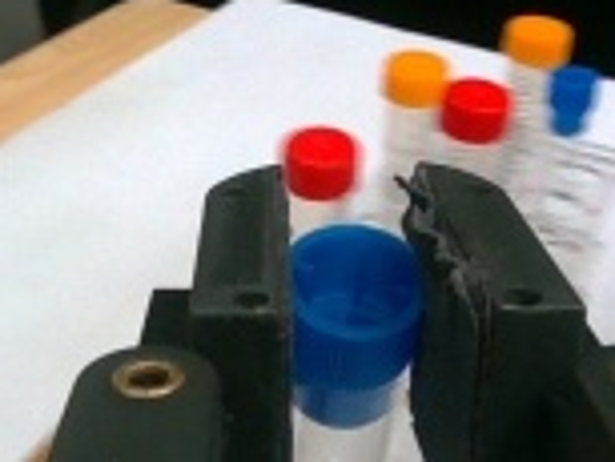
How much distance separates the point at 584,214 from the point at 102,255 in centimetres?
20.5

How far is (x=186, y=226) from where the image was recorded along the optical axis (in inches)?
16.00

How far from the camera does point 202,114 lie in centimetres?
49.2

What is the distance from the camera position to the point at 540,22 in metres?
0.314

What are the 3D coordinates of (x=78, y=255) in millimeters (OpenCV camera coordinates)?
(-103, 11, 387)

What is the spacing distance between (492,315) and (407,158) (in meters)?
0.229

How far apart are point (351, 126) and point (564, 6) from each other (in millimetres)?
548

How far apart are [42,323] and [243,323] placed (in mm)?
299

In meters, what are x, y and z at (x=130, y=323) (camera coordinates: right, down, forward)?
(-0.072, 0.038, 0.353)

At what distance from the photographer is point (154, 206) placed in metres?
0.419

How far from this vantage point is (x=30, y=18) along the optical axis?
82.27 inches

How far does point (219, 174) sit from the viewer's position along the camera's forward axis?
44.2 centimetres

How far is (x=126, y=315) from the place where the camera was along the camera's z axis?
35.8 centimetres

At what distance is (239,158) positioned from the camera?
457 mm

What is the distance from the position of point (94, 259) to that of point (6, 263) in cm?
3.9

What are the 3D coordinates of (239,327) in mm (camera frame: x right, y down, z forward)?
(-6, 8, 72)

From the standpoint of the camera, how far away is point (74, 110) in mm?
493
